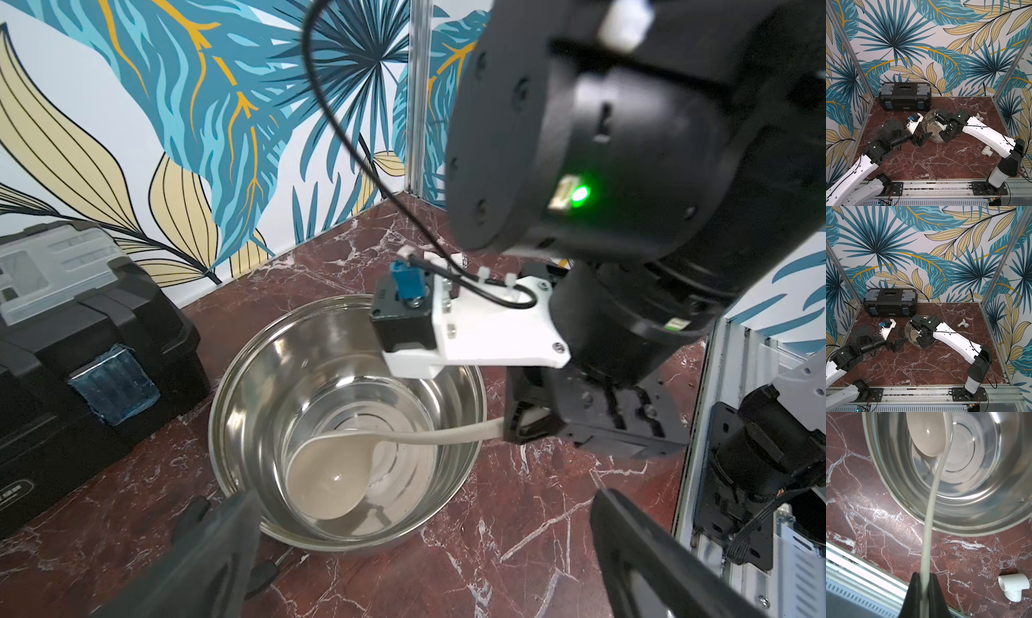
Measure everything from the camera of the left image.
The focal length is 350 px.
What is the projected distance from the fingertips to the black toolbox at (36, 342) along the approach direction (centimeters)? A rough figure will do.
18 cm

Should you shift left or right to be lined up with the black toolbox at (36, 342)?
left

